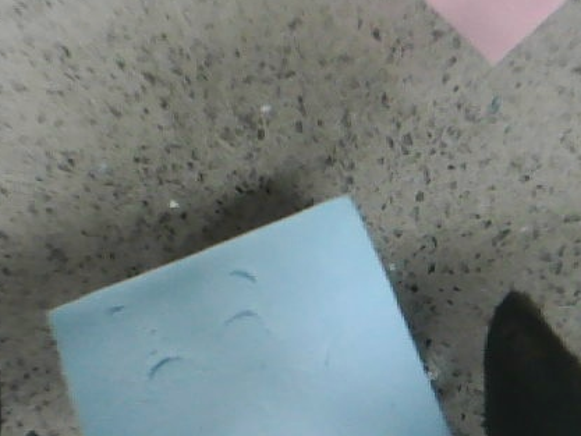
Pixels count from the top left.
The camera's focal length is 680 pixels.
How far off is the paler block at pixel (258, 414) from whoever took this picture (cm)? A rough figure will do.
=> 12 centimeters
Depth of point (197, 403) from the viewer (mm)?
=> 117 millimeters
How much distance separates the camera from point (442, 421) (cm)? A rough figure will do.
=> 12 centimeters
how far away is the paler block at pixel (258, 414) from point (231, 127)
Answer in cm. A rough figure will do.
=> 9 centimeters
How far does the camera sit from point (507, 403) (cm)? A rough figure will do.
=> 10 centimeters
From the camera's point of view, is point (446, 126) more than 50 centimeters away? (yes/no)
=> no
